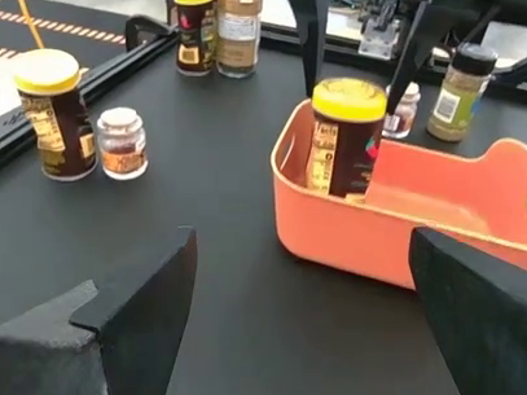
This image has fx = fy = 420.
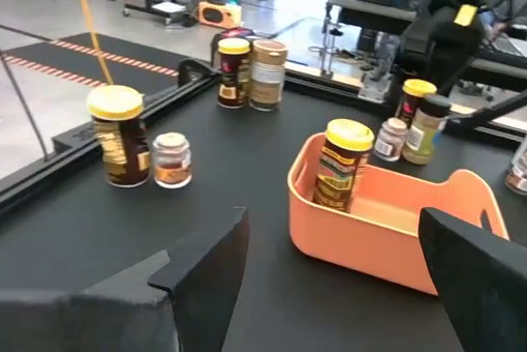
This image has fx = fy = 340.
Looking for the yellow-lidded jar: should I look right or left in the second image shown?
right
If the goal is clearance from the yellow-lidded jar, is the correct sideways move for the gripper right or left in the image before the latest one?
left
